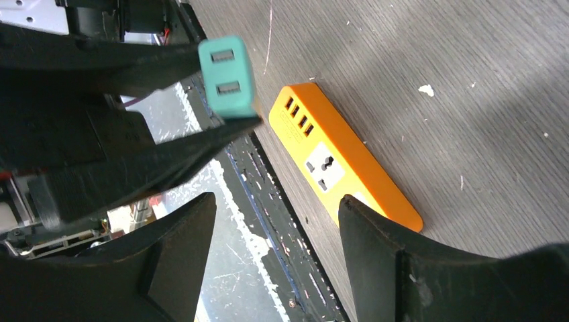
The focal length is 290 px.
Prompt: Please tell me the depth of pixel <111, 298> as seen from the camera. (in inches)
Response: 2.4 inches

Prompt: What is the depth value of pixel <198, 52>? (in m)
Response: 0.157 meters

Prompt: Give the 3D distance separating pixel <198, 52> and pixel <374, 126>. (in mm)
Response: 141 millimeters

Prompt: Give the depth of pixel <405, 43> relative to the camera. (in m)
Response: 0.195 meters

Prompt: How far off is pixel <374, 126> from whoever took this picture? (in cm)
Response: 22.9 centimeters

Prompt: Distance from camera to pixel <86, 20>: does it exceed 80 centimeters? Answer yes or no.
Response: No

